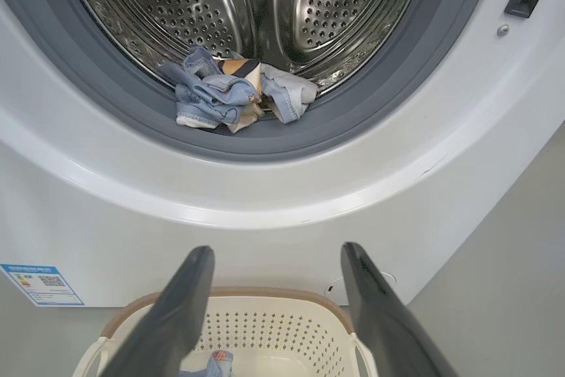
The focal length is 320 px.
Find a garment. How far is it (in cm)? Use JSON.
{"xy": [289, 90], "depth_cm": 29.1}
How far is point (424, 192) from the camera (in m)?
0.329
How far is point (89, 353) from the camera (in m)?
0.300
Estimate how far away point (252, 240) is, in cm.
36.2
